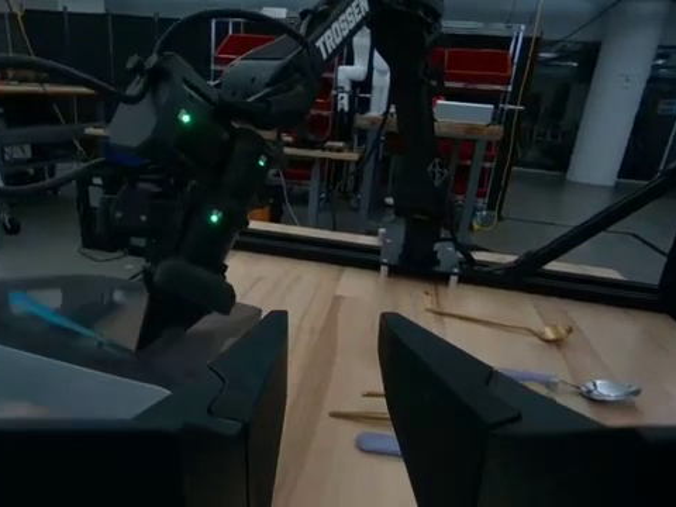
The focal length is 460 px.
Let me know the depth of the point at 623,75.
Somewhere near 196.9 in.
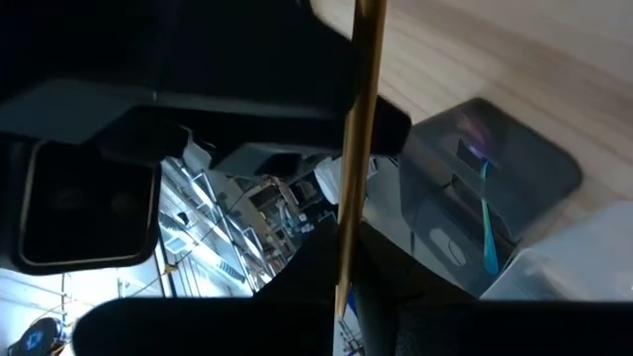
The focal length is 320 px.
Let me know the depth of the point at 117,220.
Somewhere near 5.1 in.
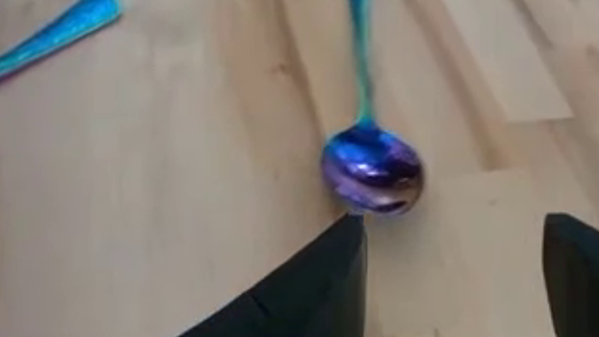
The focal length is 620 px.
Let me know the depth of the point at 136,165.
Somewhere near 10.4 in.
